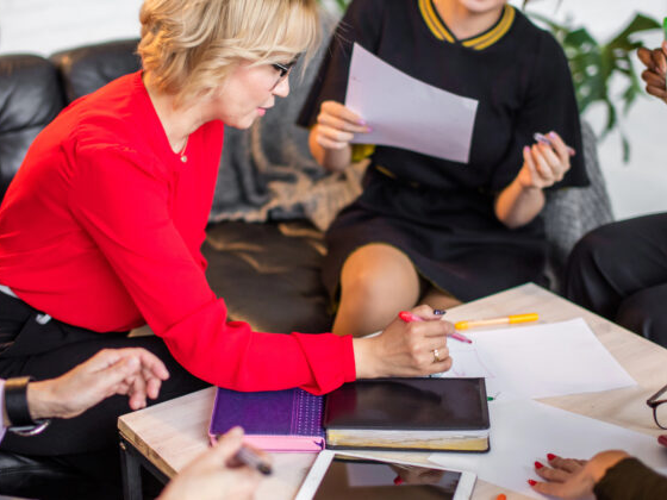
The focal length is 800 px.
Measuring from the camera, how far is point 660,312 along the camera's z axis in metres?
1.77

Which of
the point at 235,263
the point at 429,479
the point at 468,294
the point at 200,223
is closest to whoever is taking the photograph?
the point at 429,479

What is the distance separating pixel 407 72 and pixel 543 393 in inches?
37.8

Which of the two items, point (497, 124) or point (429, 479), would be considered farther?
point (497, 124)

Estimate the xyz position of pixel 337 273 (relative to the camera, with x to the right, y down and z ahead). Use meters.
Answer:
(0.01, 0.06, 1.93)

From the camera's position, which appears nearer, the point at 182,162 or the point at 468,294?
the point at 182,162

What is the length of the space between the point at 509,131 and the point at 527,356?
0.78m

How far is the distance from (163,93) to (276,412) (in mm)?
560

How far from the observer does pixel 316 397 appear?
119 centimetres

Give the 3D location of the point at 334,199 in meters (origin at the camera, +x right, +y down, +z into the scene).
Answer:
(0.00, -0.16, 2.48)

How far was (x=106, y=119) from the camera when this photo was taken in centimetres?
125

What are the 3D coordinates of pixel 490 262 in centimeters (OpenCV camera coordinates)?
(38, 3, 196)

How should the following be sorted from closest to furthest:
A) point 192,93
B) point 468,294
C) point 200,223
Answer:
point 192,93, point 200,223, point 468,294

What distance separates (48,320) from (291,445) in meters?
0.56

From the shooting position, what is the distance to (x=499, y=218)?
6.56ft

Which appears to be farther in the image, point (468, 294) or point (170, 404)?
point (468, 294)

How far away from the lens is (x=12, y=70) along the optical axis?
2.16 m

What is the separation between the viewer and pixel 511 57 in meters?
1.92

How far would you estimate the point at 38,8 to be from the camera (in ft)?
12.3

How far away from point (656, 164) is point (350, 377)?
126 inches

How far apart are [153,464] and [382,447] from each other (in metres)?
0.33

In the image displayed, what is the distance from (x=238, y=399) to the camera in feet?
3.89

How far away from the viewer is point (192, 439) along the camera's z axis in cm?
113
